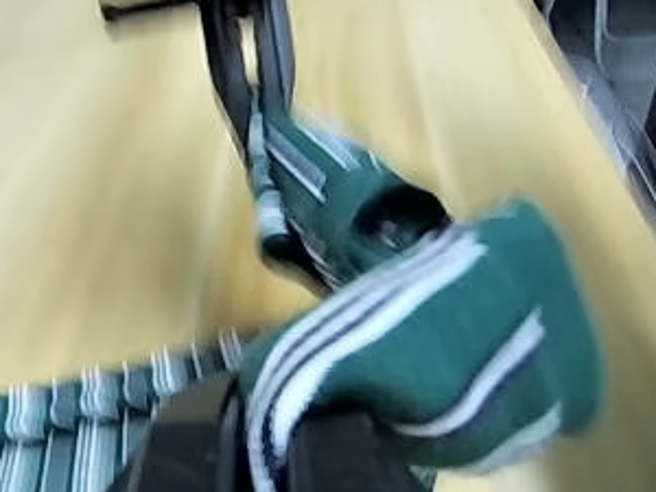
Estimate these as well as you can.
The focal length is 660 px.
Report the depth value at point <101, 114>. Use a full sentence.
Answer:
Point <101, 114> has a depth from the camera of 47.1 cm.
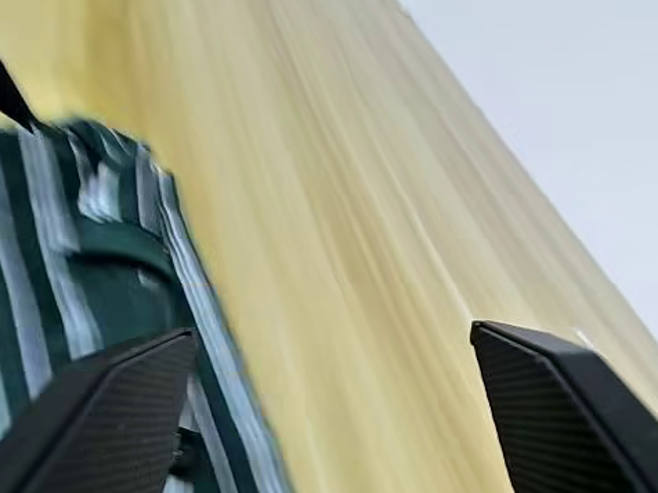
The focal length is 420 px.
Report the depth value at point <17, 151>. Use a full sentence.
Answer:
Point <17, 151> has a depth from the camera of 19.1 cm.
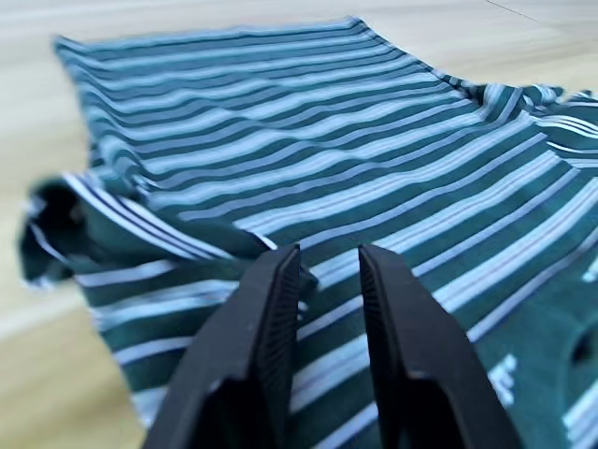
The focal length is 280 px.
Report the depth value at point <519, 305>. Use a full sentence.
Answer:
Point <519, 305> has a depth from the camera of 13.7 cm.
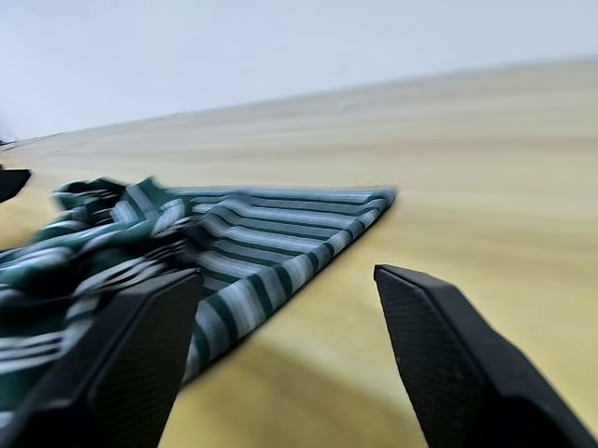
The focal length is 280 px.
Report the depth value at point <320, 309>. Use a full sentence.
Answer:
Point <320, 309> has a depth from the camera of 15.7 cm.
